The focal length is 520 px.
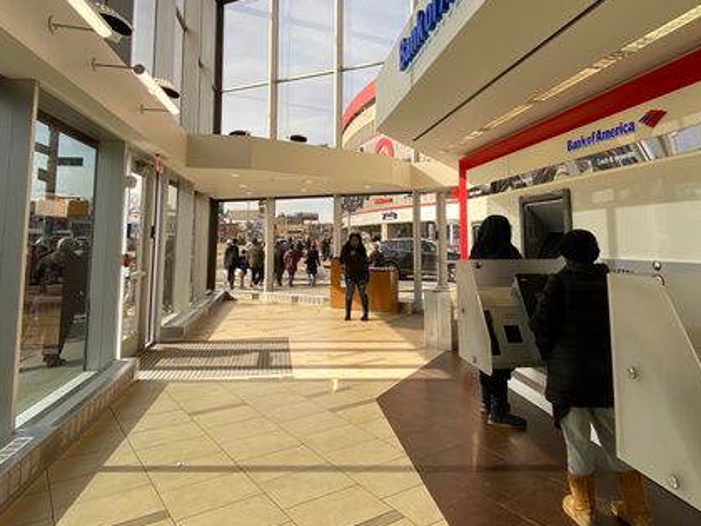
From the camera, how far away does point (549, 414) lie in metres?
4.27

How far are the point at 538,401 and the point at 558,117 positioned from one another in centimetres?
244

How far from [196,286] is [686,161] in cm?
915

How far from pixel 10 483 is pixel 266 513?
4.35ft

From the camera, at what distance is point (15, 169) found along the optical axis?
306 centimetres

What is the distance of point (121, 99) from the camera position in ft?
13.7

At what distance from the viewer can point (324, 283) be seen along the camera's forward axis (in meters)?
14.8

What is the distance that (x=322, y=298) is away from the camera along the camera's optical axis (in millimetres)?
11127

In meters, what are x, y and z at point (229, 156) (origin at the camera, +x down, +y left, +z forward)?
(-1.62, 1.79, 7.57)

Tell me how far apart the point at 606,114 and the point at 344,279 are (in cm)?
582

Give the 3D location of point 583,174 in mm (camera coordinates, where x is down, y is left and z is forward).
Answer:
(-724, -1868, 4064)

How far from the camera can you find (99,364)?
16.5ft

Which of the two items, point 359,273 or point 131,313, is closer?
point 131,313

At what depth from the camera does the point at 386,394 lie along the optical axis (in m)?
4.73

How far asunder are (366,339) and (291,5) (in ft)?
24.8

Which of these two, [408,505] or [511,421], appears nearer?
[408,505]

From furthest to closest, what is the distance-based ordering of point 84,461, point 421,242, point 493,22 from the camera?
point 421,242, point 84,461, point 493,22

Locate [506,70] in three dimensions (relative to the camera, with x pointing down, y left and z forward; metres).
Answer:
(-1.32, -1.07, 3.38)

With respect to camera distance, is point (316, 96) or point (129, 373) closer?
point (129, 373)

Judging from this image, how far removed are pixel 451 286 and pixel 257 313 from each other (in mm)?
3670

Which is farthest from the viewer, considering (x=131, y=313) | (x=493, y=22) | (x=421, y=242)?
(x=421, y=242)

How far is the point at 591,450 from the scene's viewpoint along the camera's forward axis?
2.63 metres

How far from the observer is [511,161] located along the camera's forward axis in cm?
537
